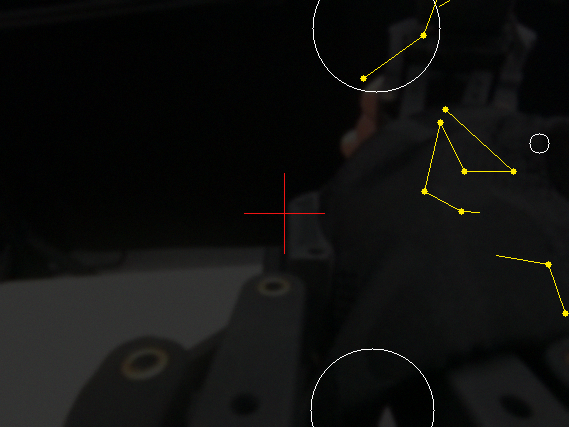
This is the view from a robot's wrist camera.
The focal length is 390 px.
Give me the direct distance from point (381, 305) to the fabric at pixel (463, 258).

0.6 inches

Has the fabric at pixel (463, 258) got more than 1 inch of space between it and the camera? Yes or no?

yes

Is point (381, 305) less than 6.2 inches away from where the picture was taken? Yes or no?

yes

